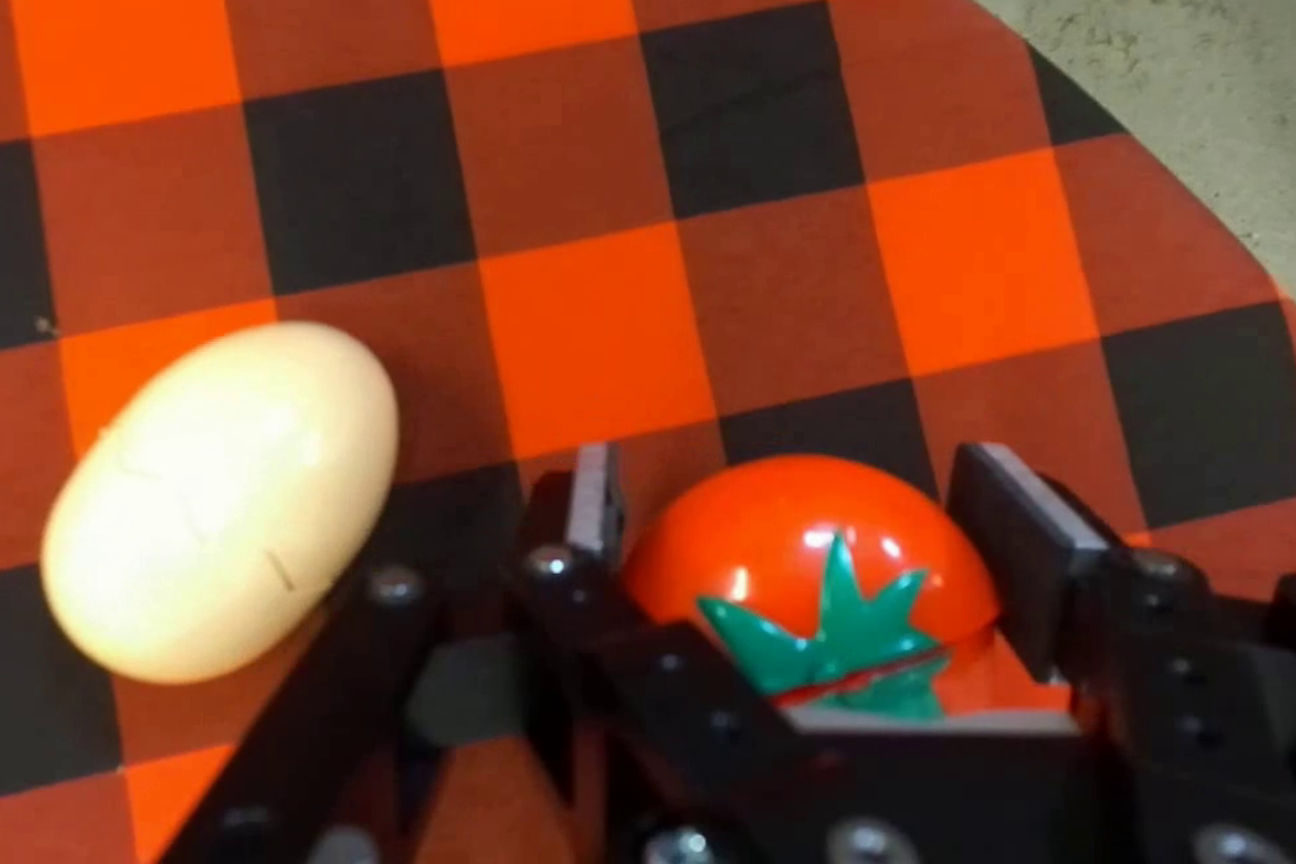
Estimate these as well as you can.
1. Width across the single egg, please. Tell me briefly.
Side to side, the width of the single egg is about 4 cm.
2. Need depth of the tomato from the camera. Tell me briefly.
Seen from the camera, the tomato lies at a depth of 14 cm.
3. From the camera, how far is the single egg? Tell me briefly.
From where the picture was taken, the single egg is about 15 cm away.
